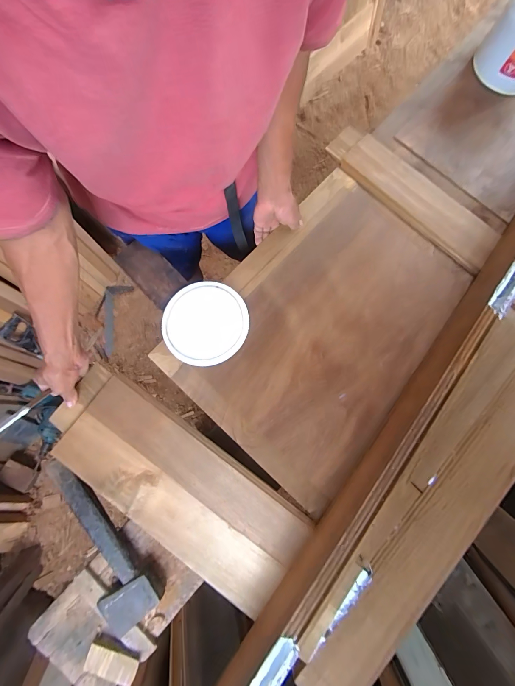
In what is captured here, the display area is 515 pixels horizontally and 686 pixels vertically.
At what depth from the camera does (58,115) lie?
219 mm

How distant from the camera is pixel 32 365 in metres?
1.080

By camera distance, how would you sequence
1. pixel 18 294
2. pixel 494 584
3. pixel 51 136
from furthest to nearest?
pixel 18 294, pixel 494 584, pixel 51 136

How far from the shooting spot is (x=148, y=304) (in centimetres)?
128.2

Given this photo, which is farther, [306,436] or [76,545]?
[76,545]

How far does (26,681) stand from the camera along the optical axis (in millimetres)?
782

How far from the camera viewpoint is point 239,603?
0.525 metres

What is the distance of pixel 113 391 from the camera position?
0.588 m

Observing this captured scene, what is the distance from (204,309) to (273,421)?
0.266 metres

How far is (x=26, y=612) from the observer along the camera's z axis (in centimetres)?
91.3

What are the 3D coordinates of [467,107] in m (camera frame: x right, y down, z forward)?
(0.500, -0.560, 0.715)

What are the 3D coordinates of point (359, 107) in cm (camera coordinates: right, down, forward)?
(50.8, -117.2, 149.8)

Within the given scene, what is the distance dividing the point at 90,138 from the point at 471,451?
758 mm

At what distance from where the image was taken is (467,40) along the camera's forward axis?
0.744 meters

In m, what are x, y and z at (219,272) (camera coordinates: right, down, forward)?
(-0.164, -0.306, 1.310)

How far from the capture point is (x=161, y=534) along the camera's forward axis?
537mm

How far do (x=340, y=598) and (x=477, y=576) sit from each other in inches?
15.68

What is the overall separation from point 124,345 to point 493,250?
124.9cm

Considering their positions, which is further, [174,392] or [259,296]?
[174,392]

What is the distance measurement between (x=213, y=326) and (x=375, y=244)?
15.90 inches

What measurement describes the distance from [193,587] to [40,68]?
745mm

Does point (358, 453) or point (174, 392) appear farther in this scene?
point (174, 392)

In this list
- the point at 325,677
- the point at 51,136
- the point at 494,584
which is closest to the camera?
the point at 51,136
